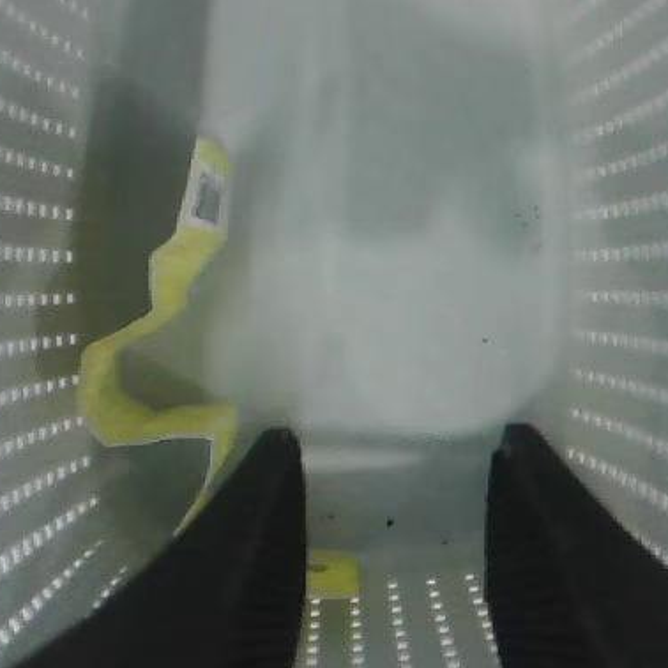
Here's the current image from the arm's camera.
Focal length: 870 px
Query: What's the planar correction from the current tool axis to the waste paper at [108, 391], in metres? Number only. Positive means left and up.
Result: (0.069, -0.043)
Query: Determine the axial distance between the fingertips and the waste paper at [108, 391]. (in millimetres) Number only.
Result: 86
